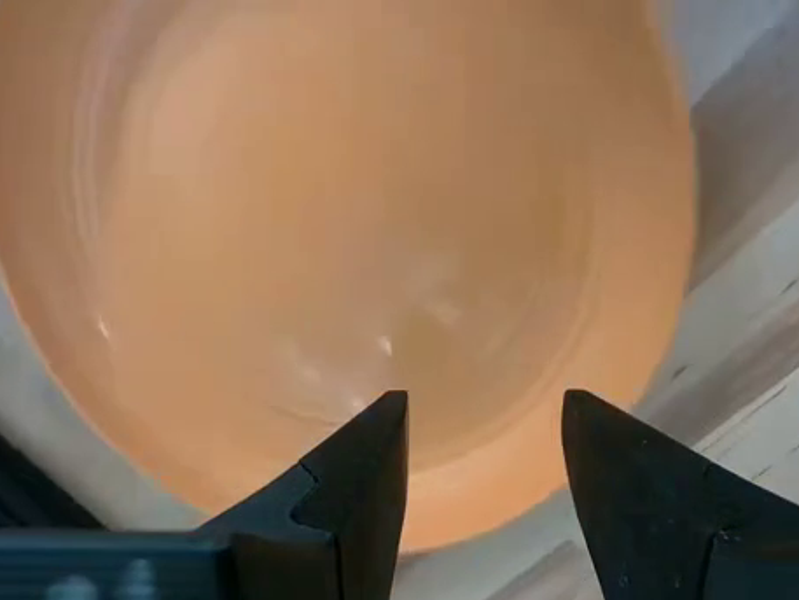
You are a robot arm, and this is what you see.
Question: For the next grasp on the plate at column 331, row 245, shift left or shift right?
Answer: left

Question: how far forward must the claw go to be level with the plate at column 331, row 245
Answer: 0.11 meters

